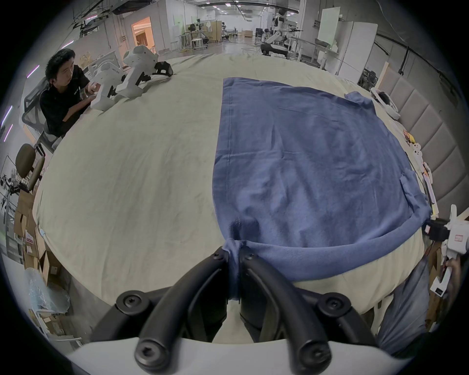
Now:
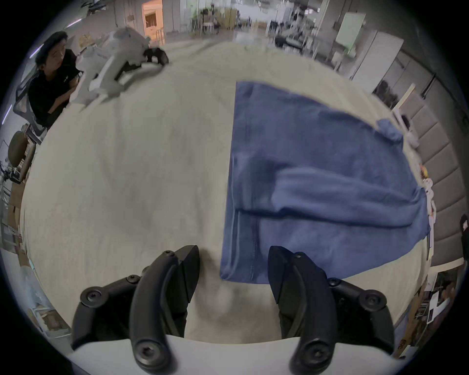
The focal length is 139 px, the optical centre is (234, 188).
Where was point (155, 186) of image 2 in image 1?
[181, 129]
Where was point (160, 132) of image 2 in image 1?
[181, 108]
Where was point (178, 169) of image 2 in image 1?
[195, 120]
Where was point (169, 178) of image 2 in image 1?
[190, 124]
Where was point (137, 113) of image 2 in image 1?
[161, 102]
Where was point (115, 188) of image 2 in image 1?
[151, 135]
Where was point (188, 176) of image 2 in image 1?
[202, 122]
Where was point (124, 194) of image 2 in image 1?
[159, 136]
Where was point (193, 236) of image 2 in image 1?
[206, 145]
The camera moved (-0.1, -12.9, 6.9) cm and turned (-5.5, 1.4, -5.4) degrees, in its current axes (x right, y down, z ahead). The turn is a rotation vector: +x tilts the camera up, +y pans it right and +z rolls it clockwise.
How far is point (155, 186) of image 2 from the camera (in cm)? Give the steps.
Match in image 1: (181, 129)
Lens distortion: too large to triangulate
Estimated depth: about 13.2 cm
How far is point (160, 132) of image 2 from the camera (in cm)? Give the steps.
Match in image 1: (181, 108)
Lens distortion: too large to triangulate
Estimated depth: about 16.0 cm
